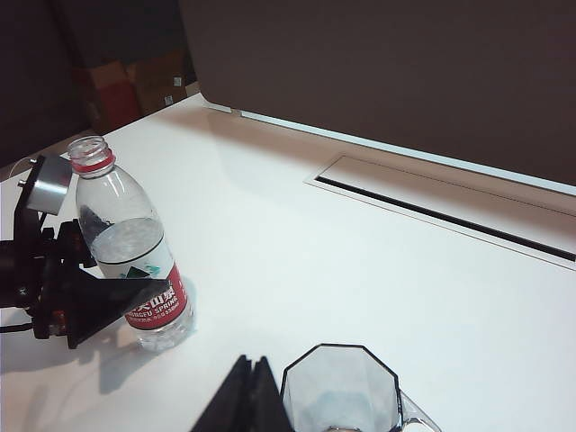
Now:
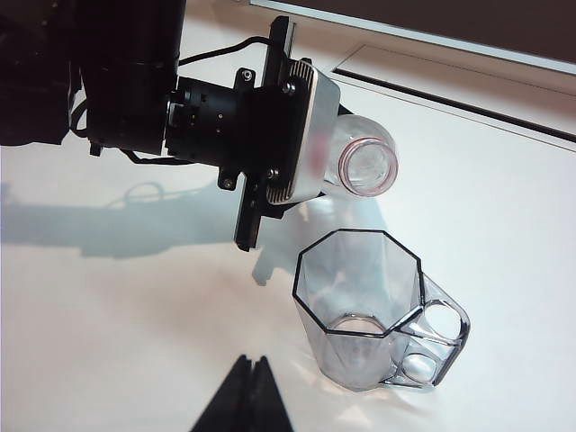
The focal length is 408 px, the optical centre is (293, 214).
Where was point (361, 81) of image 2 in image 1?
[343, 189]
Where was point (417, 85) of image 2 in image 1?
[392, 194]
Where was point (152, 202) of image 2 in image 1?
hidden
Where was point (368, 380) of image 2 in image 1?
out of view
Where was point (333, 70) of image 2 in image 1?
[316, 178]
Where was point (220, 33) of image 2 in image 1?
[213, 143]
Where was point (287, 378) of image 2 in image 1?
out of view
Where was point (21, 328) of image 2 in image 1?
out of view
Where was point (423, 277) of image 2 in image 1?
[400, 395]
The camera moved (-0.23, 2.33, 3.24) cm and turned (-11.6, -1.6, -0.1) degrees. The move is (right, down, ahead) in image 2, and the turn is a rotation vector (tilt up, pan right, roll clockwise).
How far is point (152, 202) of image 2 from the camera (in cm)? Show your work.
In image 1: hidden, so can't triangulate
Estimated depth ≈ 47.3 cm
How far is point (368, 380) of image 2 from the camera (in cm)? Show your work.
In image 1: out of view, so can't triangulate
Estimated depth ≈ 29.5 cm
